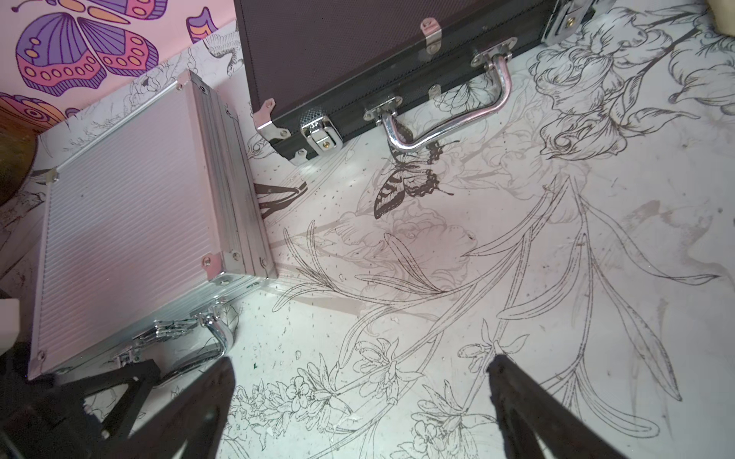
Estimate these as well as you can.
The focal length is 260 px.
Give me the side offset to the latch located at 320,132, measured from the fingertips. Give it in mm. 37 mm to the left
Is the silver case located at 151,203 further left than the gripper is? yes
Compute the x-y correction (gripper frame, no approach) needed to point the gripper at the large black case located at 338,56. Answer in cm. 2 cm to the left, 11 cm up
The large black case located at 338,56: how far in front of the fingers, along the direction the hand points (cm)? approx. 18 cm
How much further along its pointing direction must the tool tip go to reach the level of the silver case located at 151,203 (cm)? approx. 16 cm
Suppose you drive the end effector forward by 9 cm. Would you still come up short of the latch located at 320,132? yes
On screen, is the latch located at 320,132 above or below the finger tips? above
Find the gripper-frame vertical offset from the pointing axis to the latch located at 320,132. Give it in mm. 56 mm up
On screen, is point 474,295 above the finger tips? yes
